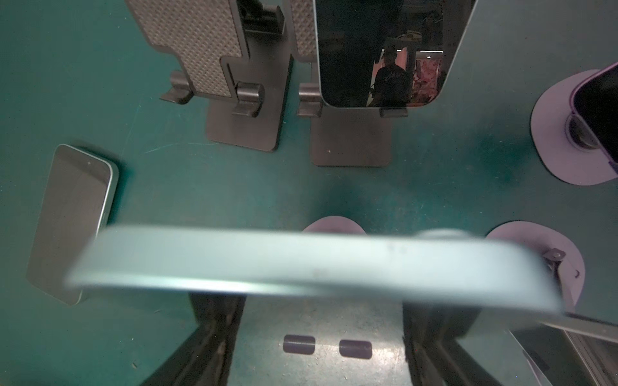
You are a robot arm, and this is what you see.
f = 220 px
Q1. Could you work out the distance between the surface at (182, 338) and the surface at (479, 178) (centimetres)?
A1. 31.2

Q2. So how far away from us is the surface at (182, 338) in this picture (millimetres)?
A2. 216

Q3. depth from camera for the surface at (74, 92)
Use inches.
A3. 9.0

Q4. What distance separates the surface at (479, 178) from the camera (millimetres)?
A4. 184

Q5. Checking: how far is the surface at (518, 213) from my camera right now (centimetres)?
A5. 18.1

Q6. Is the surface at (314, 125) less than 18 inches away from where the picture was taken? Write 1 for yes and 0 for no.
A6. 1

